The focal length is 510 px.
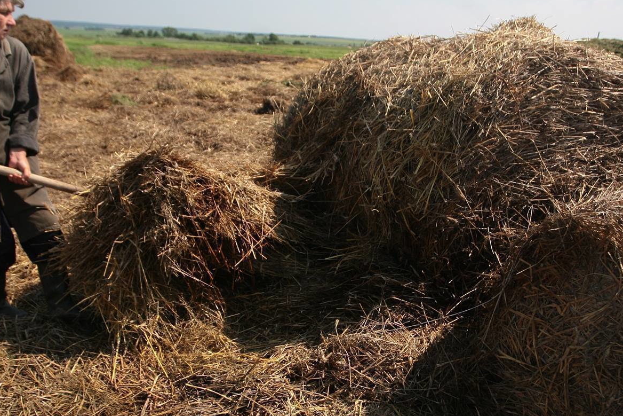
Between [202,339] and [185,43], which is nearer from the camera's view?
[202,339]

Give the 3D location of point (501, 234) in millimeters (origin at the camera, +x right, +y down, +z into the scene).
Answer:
(1165, 164, 3164)

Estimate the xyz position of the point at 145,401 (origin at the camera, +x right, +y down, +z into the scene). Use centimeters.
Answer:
(-92, 108, 280)

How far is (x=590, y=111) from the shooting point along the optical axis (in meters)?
3.49

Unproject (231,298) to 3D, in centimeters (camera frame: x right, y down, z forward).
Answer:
(-56, 63, 355)

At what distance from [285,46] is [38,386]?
206ft

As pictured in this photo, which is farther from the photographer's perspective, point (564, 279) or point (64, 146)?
point (64, 146)

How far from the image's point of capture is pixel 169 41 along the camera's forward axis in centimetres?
6471

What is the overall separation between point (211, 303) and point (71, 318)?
1.00 m

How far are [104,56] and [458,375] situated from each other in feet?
91.5

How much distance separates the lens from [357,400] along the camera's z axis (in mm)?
2729

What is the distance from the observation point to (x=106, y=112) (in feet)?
36.6

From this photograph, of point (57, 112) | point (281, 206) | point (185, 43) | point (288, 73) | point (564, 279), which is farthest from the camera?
point (185, 43)

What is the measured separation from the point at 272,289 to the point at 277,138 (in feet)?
5.98

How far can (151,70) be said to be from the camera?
62.9ft

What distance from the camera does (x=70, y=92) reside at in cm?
1322

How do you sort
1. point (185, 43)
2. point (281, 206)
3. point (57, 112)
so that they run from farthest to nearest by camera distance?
point (185, 43) > point (57, 112) > point (281, 206)

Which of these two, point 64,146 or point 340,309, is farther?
point 64,146

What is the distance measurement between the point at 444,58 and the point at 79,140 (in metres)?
6.77

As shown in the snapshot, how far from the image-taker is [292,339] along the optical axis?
3258 millimetres

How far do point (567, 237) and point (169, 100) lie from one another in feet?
36.2

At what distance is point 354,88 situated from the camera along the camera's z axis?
416cm

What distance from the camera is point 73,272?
10.9ft
